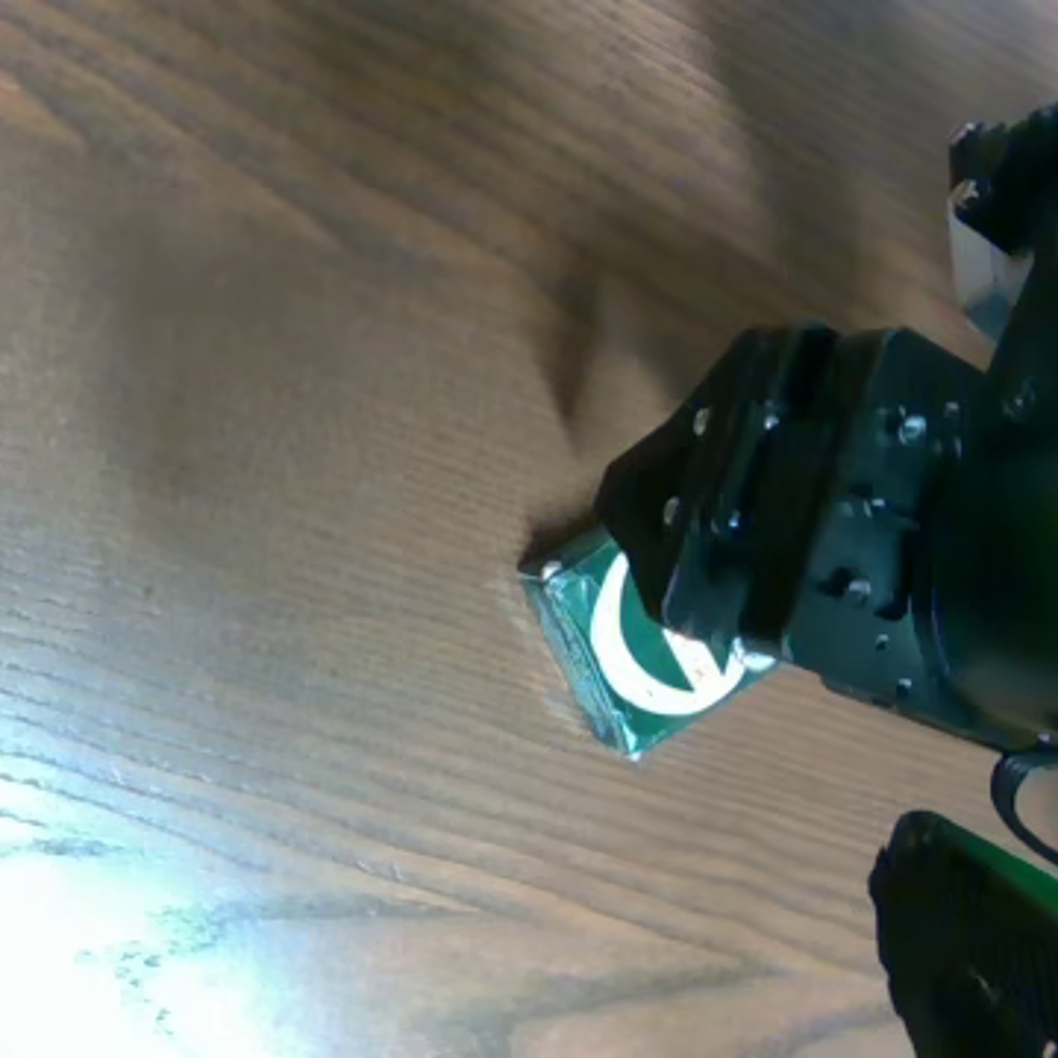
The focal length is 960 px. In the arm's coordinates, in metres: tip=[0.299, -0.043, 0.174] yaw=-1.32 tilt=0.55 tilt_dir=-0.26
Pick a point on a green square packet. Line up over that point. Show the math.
Green square packet: at (648, 677)
Spot straight below the gripper: (217, 661)
Gap right in the image ≈ 0.123 m
Gap up in the image ≈ -0.005 m
Image right, in the arm's axes = (cos(yaw), sin(yaw)) = (cos(-1.32), sin(-1.32)) = (0.248, -0.969)
Image up, in the arm's axes = (-sin(yaw), cos(yaw)) = (0.969, 0.248)
Move = gap right * image right + gap up * image up = 0.123 * (0.248, -0.969) + (-0.005) * (0.969, 0.248) = (0.026, -0.120) m
Target = tip + move = (0.299, -0.043) + (0.026, -0.120) = (0.325, -0.163) m
Distance to move = sqrt(0.026^2 + (-0.120)^2) = 0.123 m
Lined up to begin with (within 0.02 m)? 0.123 >= 0.02, so no
